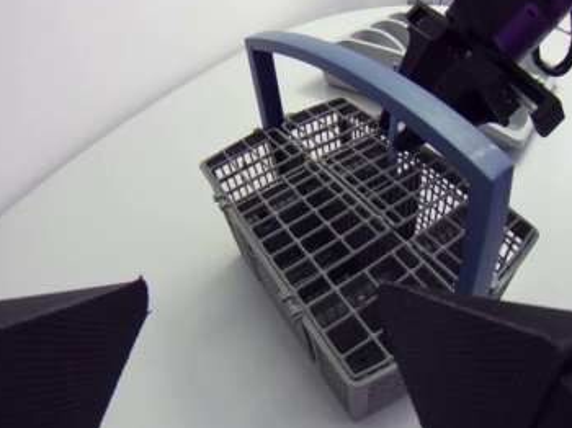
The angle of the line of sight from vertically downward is 44 degrees.
